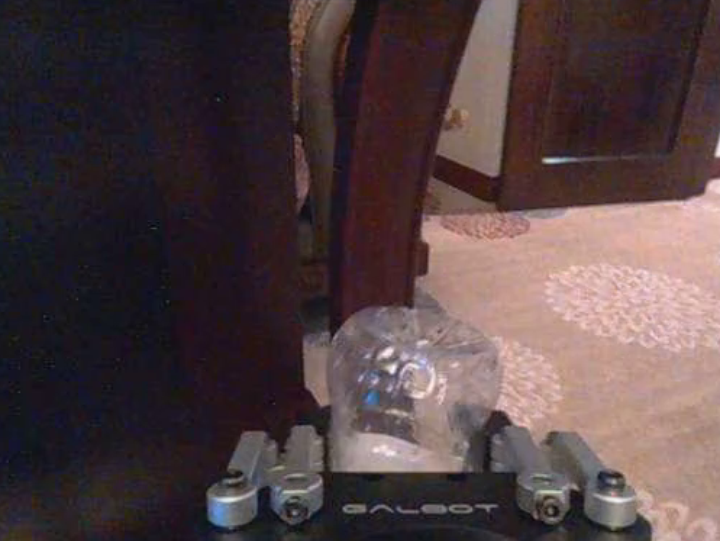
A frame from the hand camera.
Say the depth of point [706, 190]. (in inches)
86.8
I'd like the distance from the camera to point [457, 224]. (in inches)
71.5
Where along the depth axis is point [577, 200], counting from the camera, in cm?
198.3
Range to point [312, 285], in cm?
116.9
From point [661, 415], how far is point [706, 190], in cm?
159.7
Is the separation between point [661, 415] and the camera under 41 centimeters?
No.
